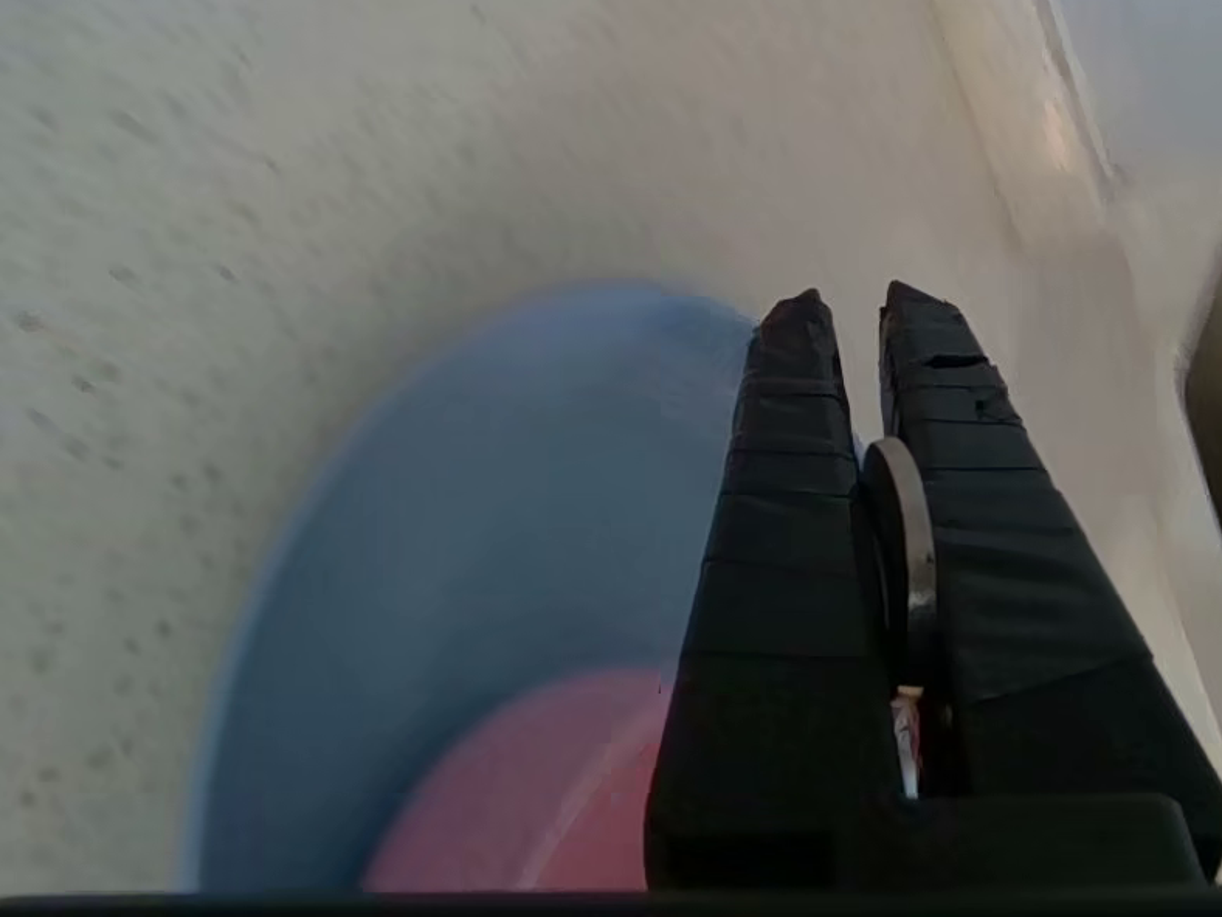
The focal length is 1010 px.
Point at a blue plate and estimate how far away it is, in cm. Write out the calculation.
Pixel: (481, 570)
Endpoints: (350, 438), (528, 687)
Size in the image = √((528 - 350)² + (687 - 438)²) = 306 px
True size ≈ 6.8 cm
Depth = focal length × true size / size in the image = 1010 × 6.8 / 306 = 22.4 cm
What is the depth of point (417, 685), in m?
0.207
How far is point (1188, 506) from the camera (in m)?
0.576
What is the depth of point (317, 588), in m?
0.193
